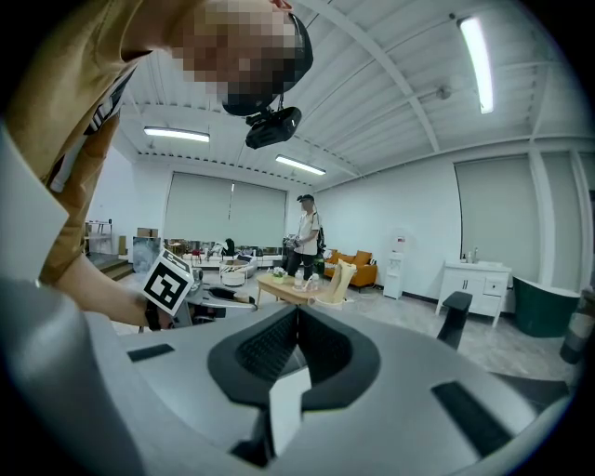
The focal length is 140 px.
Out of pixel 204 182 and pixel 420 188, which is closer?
pixel 420 188

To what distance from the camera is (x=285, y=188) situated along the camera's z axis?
167.44 inches

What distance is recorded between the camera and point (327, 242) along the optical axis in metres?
4.156

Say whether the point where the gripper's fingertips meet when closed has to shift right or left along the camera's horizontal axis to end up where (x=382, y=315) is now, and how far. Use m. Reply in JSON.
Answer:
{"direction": "right", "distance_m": 1.195}

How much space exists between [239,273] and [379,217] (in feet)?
10.447

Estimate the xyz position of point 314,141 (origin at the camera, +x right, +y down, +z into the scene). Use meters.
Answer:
(0.315, -1.750, 2.330)

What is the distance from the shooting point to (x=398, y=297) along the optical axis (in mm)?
2128

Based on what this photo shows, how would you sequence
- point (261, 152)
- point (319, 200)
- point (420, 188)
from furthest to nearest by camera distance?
point (319, 200) → point (261, 152) → point (420, 188)

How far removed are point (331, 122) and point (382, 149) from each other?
120.0 centimetres

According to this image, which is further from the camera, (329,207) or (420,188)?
(329,207)

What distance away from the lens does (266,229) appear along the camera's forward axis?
4219 millimetres

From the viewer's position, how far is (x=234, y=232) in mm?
3799

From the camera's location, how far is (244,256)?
11.479 ft

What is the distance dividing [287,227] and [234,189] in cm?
193.9

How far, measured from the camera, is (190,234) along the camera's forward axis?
3203 mm

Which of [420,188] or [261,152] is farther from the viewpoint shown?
[261,152]

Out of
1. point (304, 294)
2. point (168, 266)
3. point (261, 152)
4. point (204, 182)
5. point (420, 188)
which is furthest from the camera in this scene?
point (204, 182)

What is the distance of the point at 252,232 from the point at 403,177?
401.5 cm

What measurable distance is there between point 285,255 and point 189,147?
12.402ft

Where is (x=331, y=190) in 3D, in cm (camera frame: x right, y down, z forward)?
(102.5, -138.6, 411.2)

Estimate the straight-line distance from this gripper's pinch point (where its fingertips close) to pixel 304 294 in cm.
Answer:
137.5

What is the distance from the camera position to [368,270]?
8.775ft

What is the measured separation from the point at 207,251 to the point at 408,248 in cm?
462.9

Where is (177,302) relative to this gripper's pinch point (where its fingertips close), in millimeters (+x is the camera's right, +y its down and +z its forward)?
(-168, 44, 48)

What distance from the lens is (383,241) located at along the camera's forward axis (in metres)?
2.718

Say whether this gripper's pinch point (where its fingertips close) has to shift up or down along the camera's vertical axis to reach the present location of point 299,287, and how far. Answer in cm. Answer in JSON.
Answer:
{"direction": "down", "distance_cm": 51.9}

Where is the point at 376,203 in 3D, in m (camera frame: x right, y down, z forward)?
(1.775, -0.727, 2.869)
